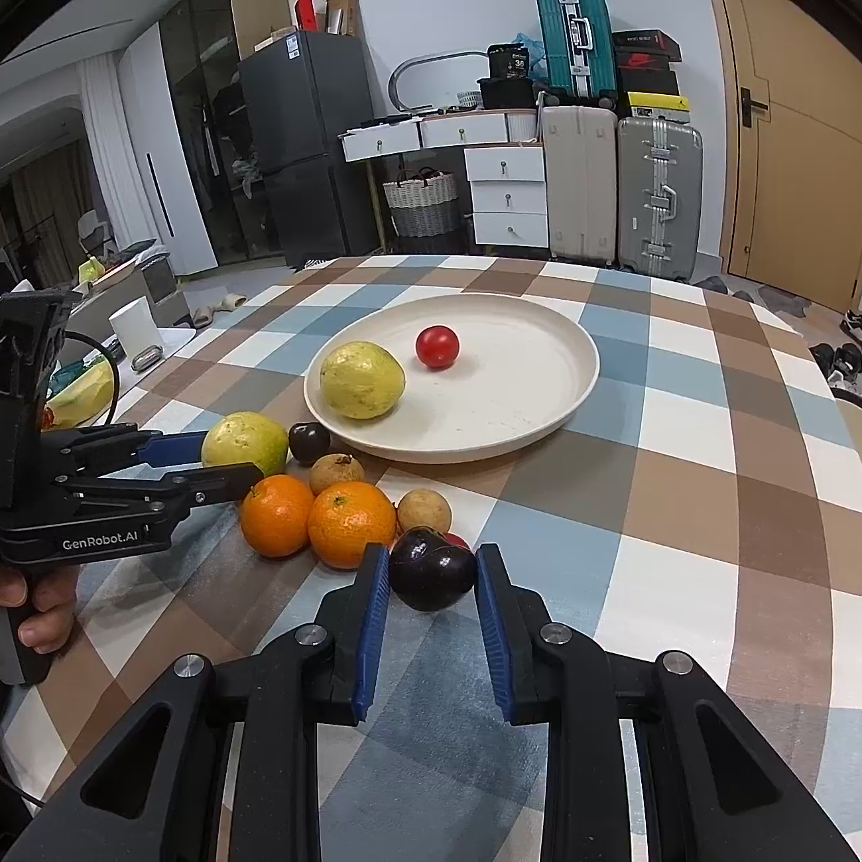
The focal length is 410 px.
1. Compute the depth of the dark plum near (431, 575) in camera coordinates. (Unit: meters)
Around 0.112 meters.
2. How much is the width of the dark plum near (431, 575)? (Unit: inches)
Around 1.0 inches.
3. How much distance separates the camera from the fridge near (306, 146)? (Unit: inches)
Around 78.7 inches.
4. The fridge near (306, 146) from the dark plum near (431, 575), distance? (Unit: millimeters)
Around 2922 millimeters.
